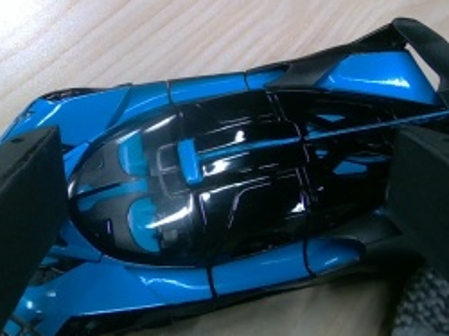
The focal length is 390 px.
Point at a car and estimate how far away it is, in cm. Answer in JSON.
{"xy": [227, 169], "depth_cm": 9.3}
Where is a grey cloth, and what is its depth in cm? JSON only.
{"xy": [435, 315], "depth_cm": 9.2}
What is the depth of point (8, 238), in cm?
6.6
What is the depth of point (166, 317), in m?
0.089
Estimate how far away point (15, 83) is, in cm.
14.4
